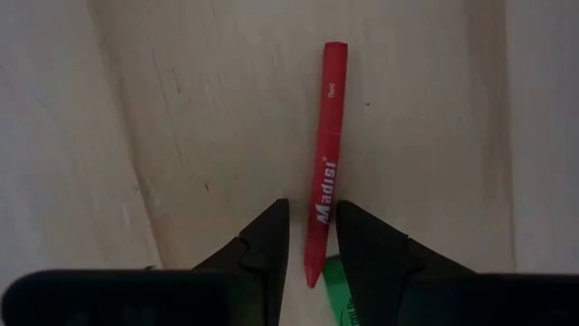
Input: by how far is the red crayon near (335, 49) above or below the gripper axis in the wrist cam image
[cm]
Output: Up: 5.8 centimetres.
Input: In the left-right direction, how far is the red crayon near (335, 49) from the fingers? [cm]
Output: Right: 0.4 centimetres.
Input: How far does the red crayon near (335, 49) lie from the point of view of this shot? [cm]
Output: 9.7 centimetres.
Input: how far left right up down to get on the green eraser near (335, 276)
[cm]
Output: Right: 0.7 centimetres, down: 2.5 centimetres.
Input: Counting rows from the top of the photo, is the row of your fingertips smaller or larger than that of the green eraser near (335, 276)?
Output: Smaller.
